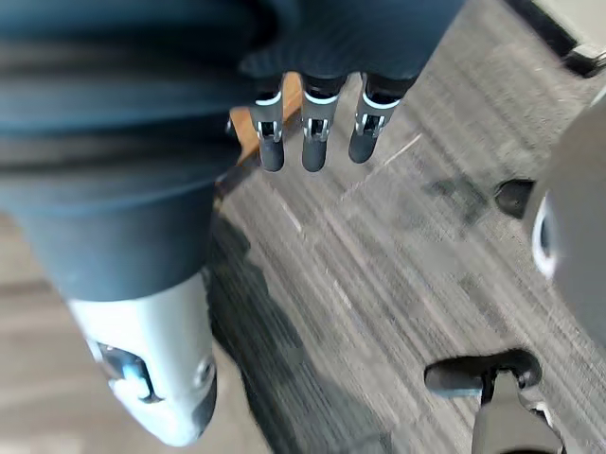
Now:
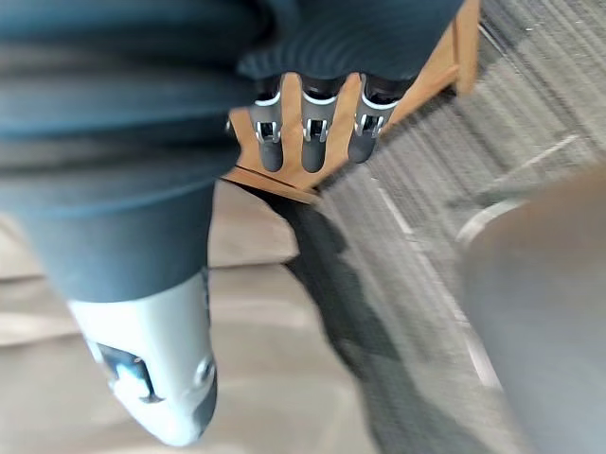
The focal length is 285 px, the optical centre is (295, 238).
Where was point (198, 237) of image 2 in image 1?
on the gripper
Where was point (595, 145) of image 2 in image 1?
[435, 142]
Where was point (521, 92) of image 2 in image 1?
hidden
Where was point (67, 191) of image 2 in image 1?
on the gripper
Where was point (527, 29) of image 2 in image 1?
hidden
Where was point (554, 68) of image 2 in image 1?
hidden
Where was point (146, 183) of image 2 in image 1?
on the gripper
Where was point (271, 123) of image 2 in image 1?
on the gripper
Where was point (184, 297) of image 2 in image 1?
on the gripper
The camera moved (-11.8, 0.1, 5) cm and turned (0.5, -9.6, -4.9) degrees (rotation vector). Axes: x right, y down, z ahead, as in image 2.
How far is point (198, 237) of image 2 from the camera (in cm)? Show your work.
Same point in image 1: it moves with the camera, so can't triangulate
Depth: about 6.7 cm
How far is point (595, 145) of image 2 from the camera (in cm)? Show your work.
Same point in image 1: (435, 142)
Lens distortion: too large to triangulate
Depth: about 47.6 cm
